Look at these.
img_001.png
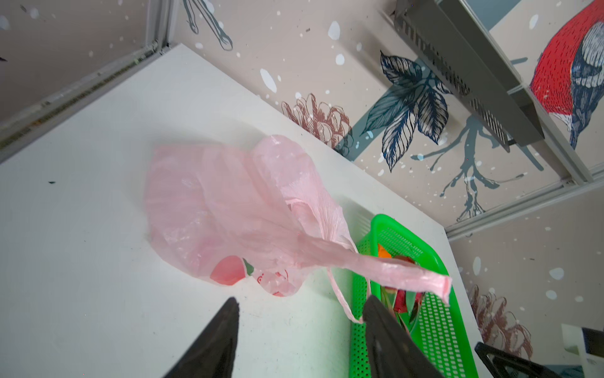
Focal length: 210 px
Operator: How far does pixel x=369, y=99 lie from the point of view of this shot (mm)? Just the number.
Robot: 605
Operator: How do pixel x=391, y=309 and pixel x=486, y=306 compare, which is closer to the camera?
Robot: pixel x=391, y=309
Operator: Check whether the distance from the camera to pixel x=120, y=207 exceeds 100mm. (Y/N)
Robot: Y
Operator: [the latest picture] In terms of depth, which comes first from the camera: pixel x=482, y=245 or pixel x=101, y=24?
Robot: pixel x=101, y=24
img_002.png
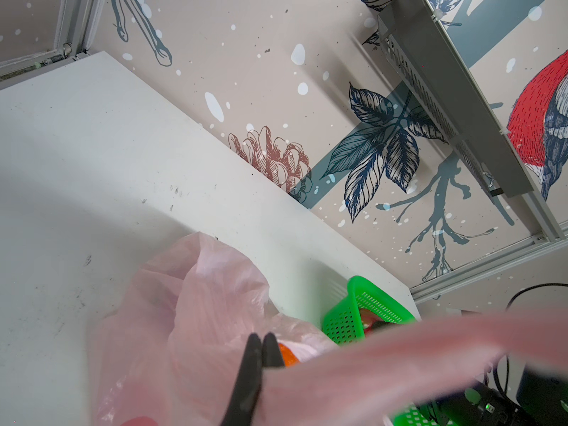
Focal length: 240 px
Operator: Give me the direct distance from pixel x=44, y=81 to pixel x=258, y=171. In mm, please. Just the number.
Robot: 419
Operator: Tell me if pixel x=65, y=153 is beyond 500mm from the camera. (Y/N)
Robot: N
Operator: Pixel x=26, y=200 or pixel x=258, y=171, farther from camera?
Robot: pixel x=258, y=171
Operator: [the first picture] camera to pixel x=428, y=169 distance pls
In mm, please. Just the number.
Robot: 743
